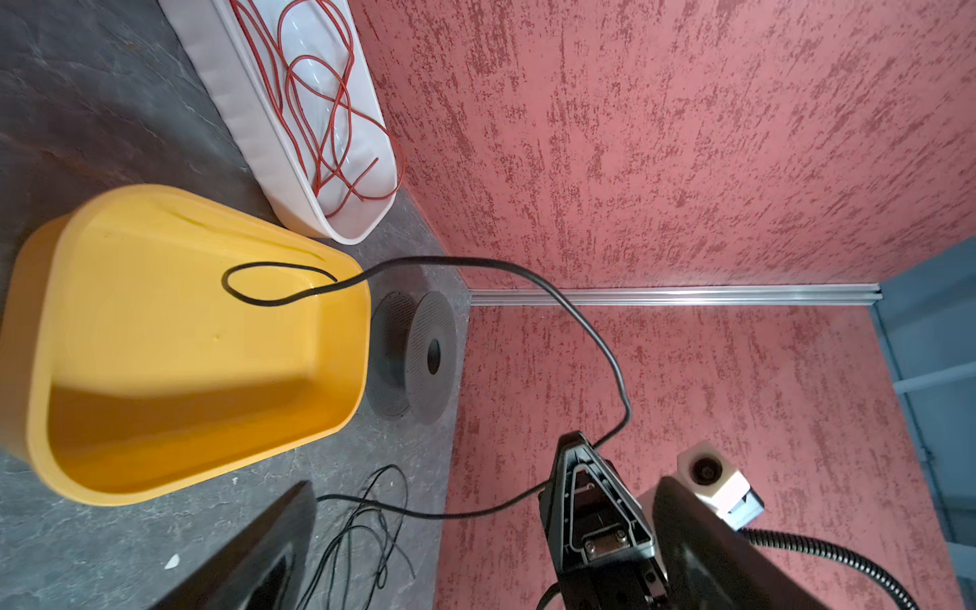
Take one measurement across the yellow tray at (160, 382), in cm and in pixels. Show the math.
True size ≈ 16.4 cm
Edges: (185, 192), (185, 486)
Size in pixels = 486 - 192 = 294 px
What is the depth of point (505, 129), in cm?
49.0
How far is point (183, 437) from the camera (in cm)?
25.4
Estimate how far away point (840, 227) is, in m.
0.595
